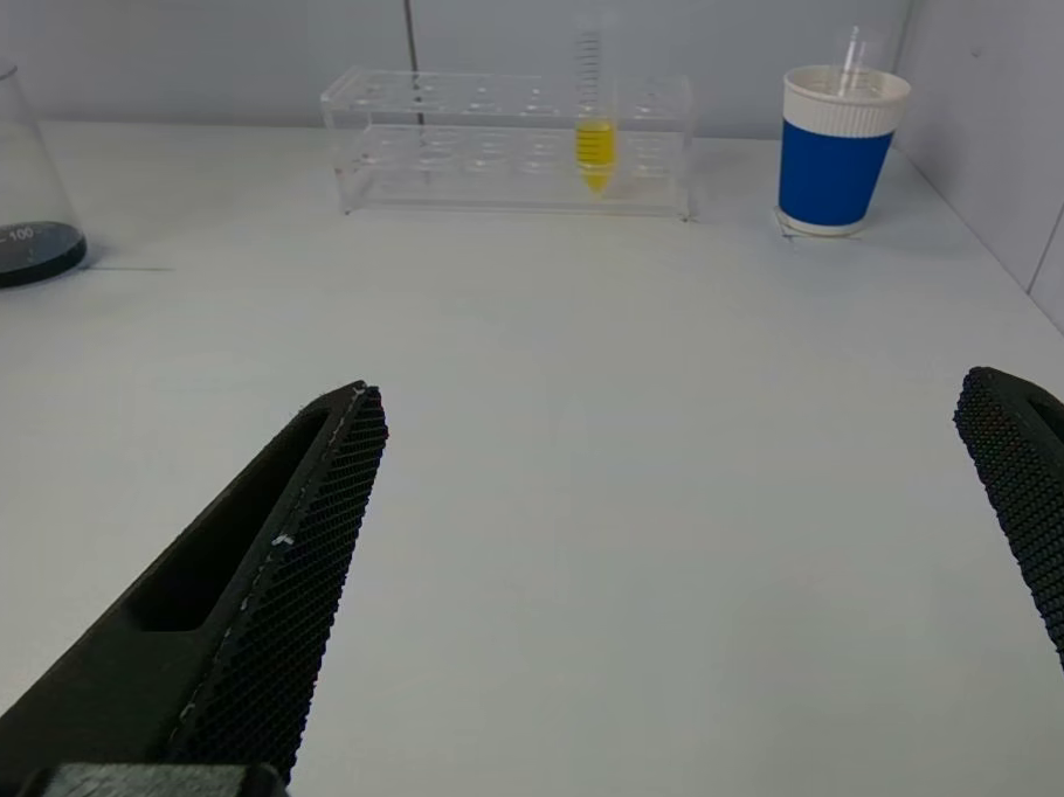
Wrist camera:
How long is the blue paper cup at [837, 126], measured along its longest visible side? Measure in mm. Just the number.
88

